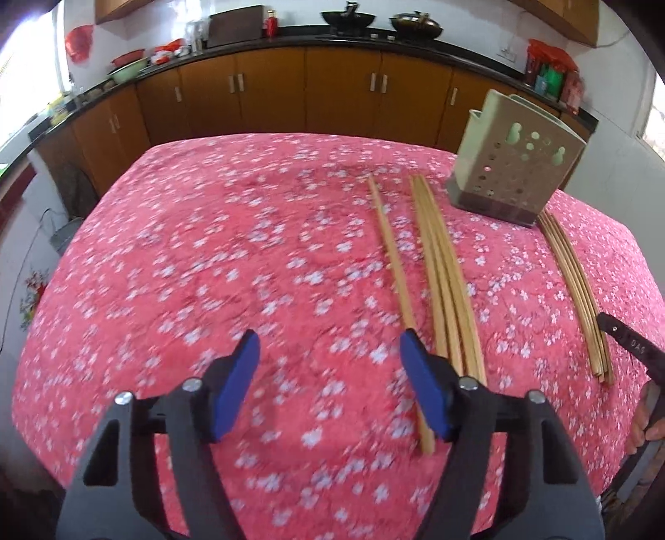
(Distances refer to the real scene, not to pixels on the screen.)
So how far is pixel (220, 204) from pixel (167, 86)?
I get 155.8 cm.
How far is pixel (220, 204) from me, looking through this camera?
About 24.2 cm.
Distance to pixel (520, 269) exceeds distance to pixel (369, 332) by how much?
4.0 cm, approximately.
Where along the depth axis is pixel (263, 323), counting from the camera?
Maybe 16.9 cm.
Need depth of pixel (167, 86) from the camera.
Depth: 99.4 cm.
Looking at this photo, would you say pixel (237, 462) is nearer to the camera than pixel (432, 337)?
Yes.
I'm wondering how far pixel (263, 323) is from pixel (520, 269).
24.6 cm or so.
